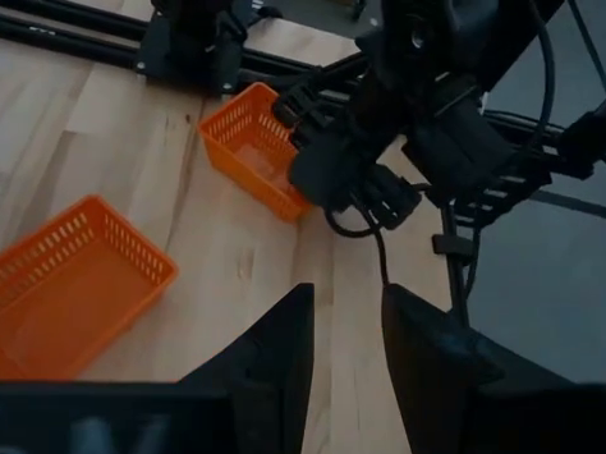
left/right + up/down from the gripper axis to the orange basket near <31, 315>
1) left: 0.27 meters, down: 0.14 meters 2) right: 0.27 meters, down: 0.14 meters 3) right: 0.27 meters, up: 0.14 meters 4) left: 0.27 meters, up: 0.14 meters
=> 1
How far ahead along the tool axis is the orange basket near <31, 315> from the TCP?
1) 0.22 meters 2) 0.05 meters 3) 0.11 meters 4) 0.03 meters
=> 1
